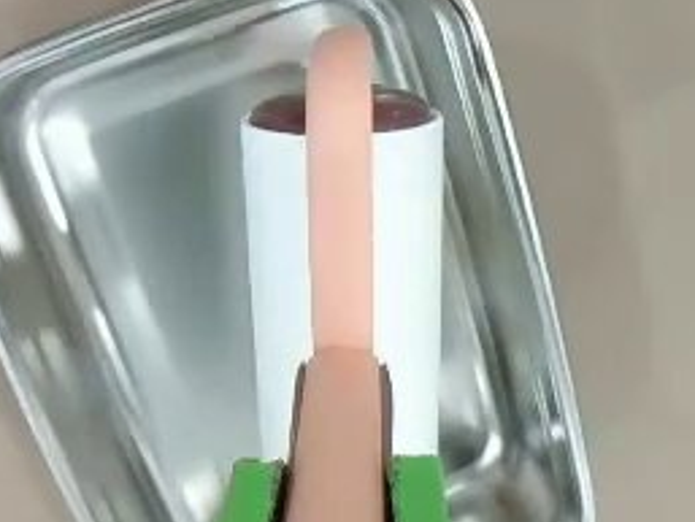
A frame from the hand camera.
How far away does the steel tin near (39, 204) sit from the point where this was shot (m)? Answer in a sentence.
In camera coordinates, the steel tin near (39, 204) has a depth of 0.262m.
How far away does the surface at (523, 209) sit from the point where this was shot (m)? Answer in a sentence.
In camera coordinates, the surface at (523, 209) has a depth of 0.226m.
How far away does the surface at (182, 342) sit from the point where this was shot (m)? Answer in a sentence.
In camera coordinates, the surface at (182, 342) has a depth of 0.280m.
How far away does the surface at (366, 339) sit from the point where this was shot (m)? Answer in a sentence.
In camera coordinates, the surface at (366, 339) has a depth of 0.172m.
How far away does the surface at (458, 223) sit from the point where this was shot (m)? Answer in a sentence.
In camera coordinates, the surface at (458, 223) has a depth of 0.277m.
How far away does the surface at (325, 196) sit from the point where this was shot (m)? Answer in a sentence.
In camera coordinates, the surface at (325, 196) has a depth of 0.171m.
